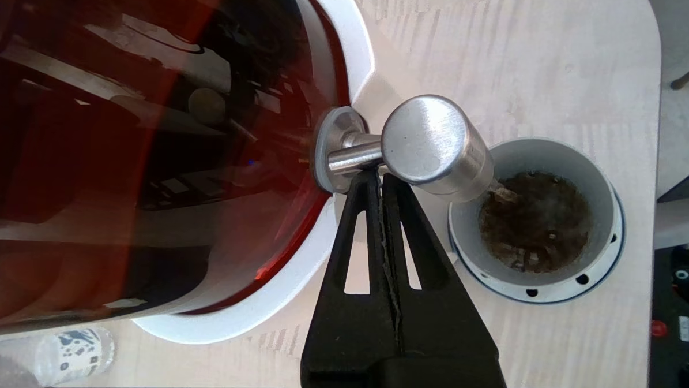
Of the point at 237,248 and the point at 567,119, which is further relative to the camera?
the point at 567,119

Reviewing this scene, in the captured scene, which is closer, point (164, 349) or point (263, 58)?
point (263, 58)

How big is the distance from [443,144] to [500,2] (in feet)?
1.123

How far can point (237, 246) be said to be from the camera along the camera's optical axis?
0.442 ft

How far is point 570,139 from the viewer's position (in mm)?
329

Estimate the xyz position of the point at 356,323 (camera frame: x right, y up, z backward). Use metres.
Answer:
(0.003, -0.027, -0.079)

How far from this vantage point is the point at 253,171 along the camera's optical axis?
12.3 cm

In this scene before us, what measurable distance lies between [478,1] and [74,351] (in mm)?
692

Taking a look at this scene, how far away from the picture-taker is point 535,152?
207 millimetres

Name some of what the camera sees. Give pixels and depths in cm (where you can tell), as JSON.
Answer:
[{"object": "small clear labelled bottle", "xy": [58, 352]}, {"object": "grey cup", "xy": [603, 190]}, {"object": "dark brown tank", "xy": [145, 127]}, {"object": "perforated drip tray", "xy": [598, 280], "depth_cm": 25.7}, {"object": "brushed-steel dispenser tap", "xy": [430, 138], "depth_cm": 9.5}]

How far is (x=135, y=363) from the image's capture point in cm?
55.6

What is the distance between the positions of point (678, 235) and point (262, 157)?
84.4 centimetres

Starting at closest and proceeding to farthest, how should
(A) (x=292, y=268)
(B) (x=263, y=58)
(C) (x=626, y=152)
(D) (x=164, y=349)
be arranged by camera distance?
(B) (x=263, y=58) < (A) (x=292, y=268) < (C) (x=626, y=152) < (D) (x=164, y=349)

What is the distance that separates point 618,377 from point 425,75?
1.010 ft

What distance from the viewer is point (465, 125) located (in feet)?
0.304

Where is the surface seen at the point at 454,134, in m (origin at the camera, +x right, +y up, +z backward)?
(0.027, 0.015, -0.093)

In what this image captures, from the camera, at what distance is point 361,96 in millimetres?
150

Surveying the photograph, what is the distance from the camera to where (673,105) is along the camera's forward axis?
0.903m
